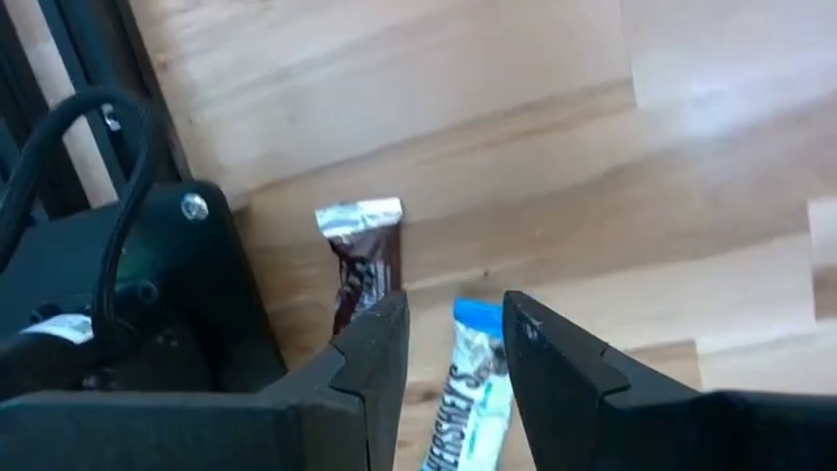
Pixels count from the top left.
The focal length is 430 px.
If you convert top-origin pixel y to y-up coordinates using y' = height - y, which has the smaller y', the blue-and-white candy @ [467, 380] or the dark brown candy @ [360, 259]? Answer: The blue-and-white candy
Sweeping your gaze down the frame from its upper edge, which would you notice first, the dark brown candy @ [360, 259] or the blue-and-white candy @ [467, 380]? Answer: The dark brown candy
